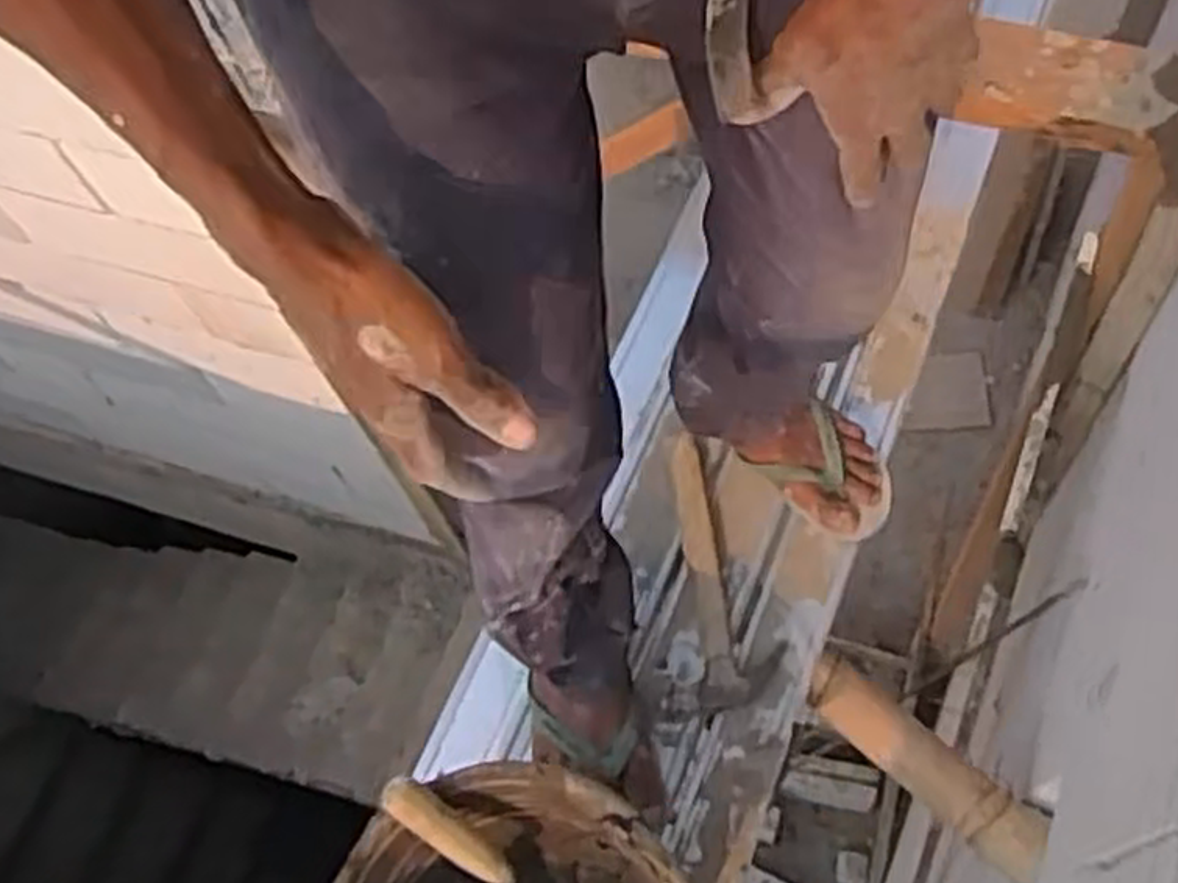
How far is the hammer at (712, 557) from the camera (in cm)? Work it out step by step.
Edge pixels: (699, 441), (735, 709)
Real size across the line of sight ~ 27.2 cm
Size in the image = sqrt((735 - 699)**2 + (709 - 441)**2) = 270 px
Focal length ~ 1150 px
Distance from the camera = focal length * real size / size in the image = 1150 * 27.2 / 270 = 115.9 cm
